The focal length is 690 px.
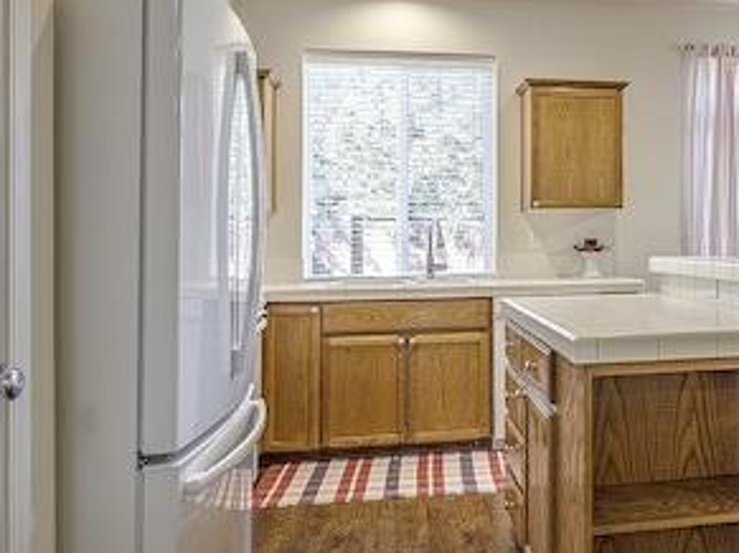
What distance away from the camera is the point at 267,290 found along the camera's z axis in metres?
4.03

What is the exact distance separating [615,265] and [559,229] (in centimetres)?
46

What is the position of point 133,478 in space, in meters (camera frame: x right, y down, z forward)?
(-0.48, 0.43, 1.70)

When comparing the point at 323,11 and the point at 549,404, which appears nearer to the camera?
the point at 549,404

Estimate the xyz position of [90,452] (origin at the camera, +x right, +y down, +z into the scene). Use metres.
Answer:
(-0.57, 0.37, 1.70)

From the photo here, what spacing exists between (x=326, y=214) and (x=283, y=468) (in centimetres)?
156

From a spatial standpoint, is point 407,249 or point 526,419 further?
point 407,249

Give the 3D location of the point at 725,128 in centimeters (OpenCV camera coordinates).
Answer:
(242, -101, 422)

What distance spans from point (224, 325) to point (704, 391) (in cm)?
136

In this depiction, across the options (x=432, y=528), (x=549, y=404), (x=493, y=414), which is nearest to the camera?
(x=549, y=404)

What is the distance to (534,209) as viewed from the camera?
4.34 metres

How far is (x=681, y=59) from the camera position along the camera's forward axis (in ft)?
14.1

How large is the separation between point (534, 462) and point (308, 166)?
112 inches

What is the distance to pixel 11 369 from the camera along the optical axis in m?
1.48

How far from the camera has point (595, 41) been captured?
435 cm

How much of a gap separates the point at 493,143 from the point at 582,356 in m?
3.00

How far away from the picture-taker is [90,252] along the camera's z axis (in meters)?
1.67

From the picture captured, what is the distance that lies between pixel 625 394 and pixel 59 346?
144 cm

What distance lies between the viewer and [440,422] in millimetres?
3932

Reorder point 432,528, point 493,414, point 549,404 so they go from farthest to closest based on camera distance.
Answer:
point 493,414 > point 432,528 > point 549,404

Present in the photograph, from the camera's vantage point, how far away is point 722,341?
5.27ft

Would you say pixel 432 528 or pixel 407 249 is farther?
pixel 407 249

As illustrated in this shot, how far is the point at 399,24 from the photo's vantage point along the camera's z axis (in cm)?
441
